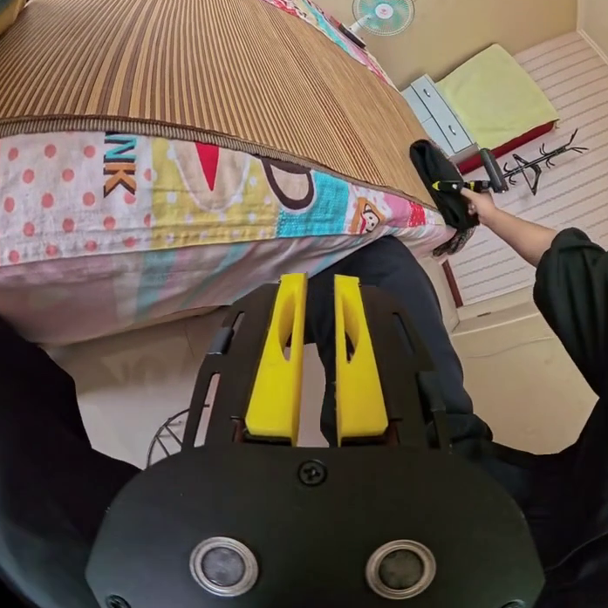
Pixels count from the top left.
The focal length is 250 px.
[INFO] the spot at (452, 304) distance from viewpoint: 2591 mm
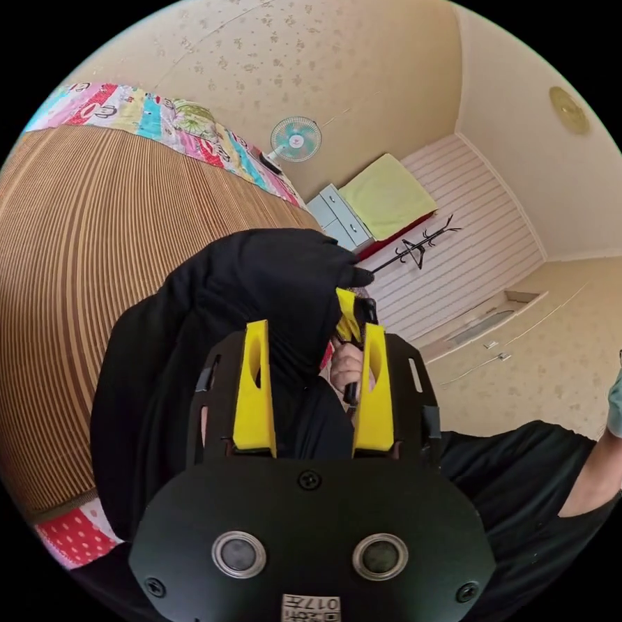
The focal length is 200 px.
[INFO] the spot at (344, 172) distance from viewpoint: 2147 mm
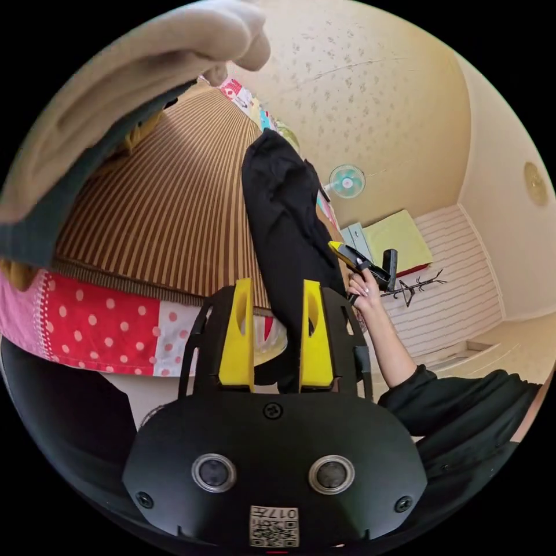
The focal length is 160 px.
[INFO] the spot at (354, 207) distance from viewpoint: 2171 mm
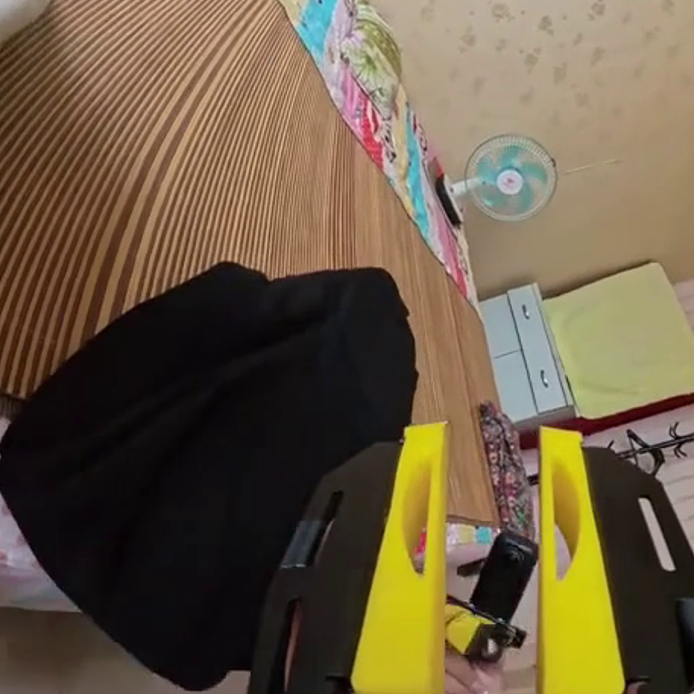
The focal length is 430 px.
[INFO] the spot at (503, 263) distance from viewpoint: 2562 mm
